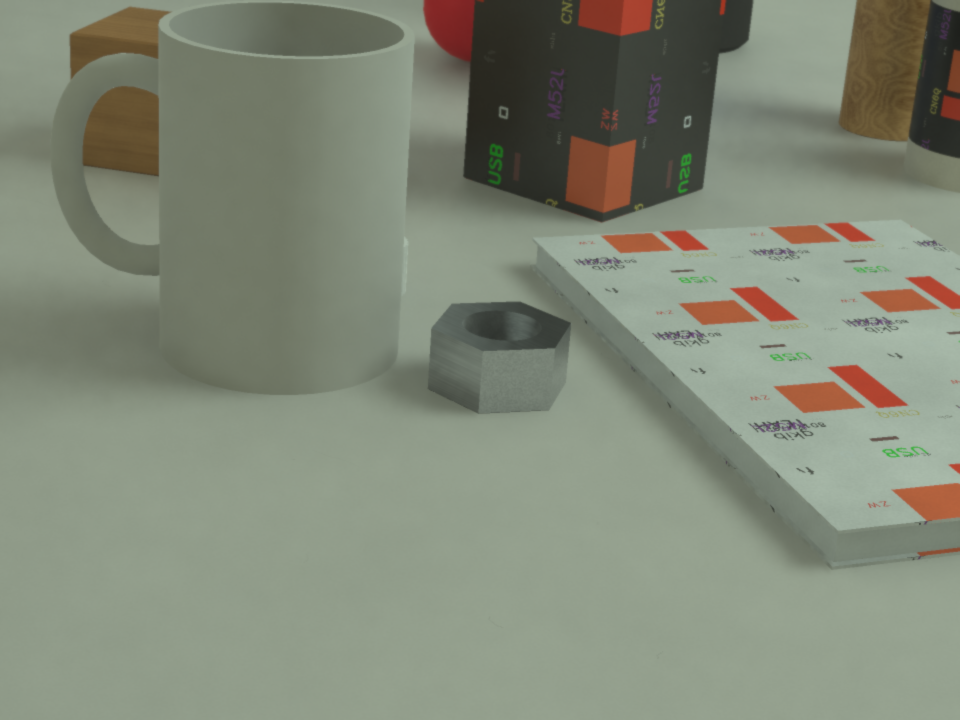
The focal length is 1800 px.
Depth estimate for the nut, please. Give it in centimeters. Reply in plain English.
Answer:
53.4 cm or so.
How wide does the hand have to open to take the nut in centimeters? Reply in plain English.
Answer:
That'd be about 4.2 cm.
Could you estimate how far the mug is from the camera in centimeters? Reply in plain English.
Answer:
Depth: 51.7 cm.
